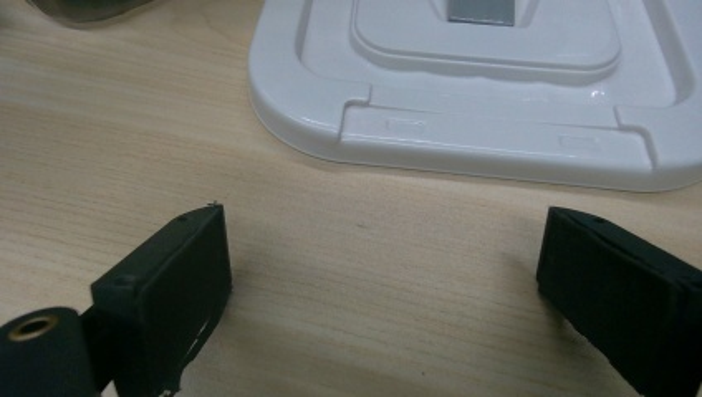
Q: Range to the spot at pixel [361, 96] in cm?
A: 11.5cm.
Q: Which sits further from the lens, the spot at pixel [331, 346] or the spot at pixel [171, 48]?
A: The spot at pixel [171, 48].
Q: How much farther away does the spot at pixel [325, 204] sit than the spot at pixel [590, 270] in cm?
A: 3.8cm.
